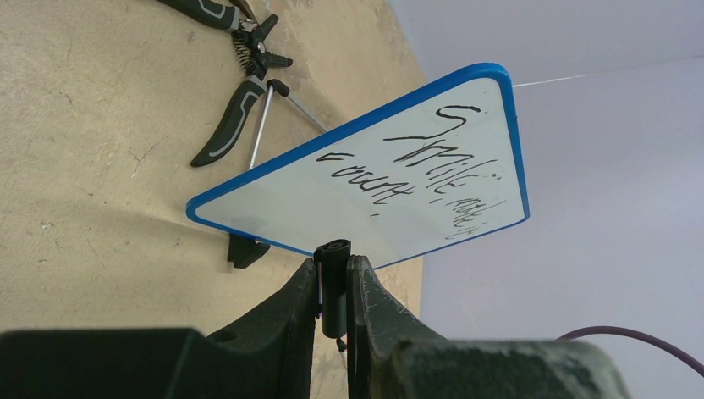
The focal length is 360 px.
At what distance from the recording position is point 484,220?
1.228ft

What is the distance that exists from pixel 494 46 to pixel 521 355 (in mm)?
855

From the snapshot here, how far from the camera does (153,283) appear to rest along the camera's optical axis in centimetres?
23.9

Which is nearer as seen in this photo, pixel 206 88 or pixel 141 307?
pixel 141 307

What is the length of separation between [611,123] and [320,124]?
67.3cm

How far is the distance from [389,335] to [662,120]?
2.954 feet

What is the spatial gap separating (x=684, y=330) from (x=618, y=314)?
0.296 feet

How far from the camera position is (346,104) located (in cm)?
48.5

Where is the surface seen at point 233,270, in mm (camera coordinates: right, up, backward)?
(-98, -59, -301)

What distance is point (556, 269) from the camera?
71.2cm

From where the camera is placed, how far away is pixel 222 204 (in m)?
0.232

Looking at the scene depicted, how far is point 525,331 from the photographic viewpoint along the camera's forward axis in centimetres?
70.4

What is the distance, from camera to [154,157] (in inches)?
9.52

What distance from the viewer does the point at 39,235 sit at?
18.5cm

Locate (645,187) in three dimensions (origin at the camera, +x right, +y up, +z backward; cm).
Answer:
(56.7, 2.3, -68.6)

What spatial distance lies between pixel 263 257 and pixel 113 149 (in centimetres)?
15.5

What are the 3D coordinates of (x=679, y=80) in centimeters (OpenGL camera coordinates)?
(66.2, 23.9, -71.8)

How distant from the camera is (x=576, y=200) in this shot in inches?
28.89

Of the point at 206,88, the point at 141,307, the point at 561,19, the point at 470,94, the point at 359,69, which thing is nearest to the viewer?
the point at 470,94

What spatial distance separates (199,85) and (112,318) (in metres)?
0.169

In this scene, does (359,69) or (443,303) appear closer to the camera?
(359,69)

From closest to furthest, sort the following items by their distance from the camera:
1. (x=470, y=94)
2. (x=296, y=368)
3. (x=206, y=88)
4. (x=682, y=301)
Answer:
1. (x=296, y=368)
2. (x=470, y=94)
3. (x=206, y=88)
4. (x=682, y=301)

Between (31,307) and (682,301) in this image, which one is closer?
(31,307)
